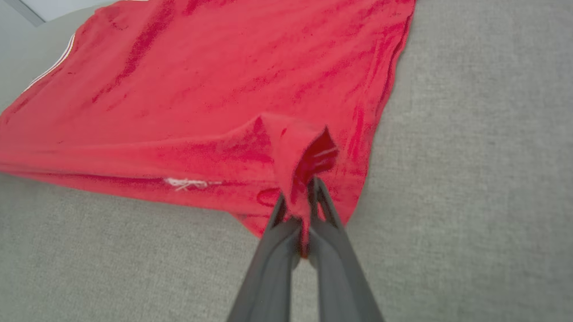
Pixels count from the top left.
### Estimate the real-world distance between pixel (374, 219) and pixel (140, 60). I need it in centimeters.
28.5 cm

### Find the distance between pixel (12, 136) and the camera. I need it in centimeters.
29.7 cm

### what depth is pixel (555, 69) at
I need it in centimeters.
16.3 cm

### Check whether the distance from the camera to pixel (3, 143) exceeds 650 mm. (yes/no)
no

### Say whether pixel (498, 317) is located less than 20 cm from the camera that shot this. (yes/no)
yes

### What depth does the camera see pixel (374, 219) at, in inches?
6.0 in

